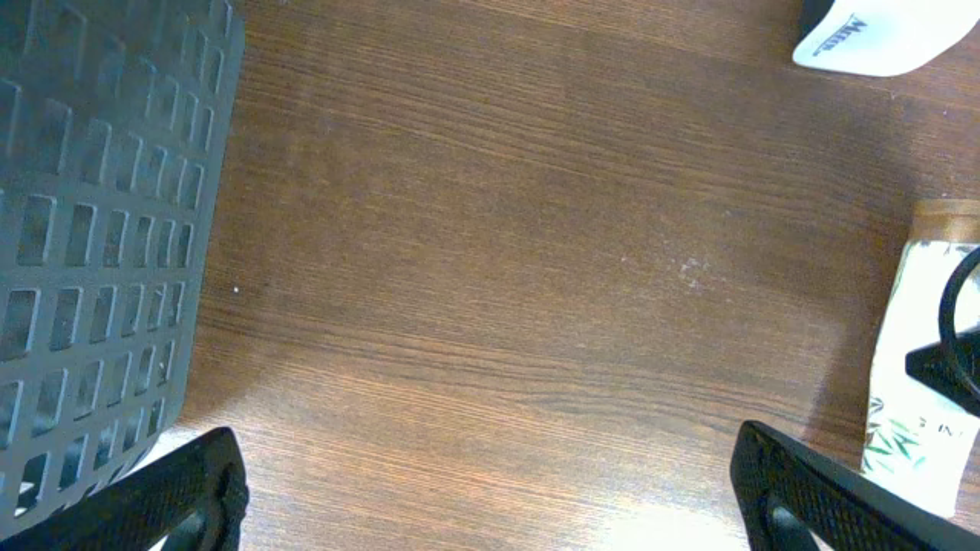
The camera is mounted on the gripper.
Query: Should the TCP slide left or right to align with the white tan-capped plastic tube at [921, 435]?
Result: Right
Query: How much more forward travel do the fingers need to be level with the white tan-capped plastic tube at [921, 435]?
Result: 18.6cm
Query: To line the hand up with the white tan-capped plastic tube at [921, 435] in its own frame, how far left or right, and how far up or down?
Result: Right 29.6cm, down 17.5cm
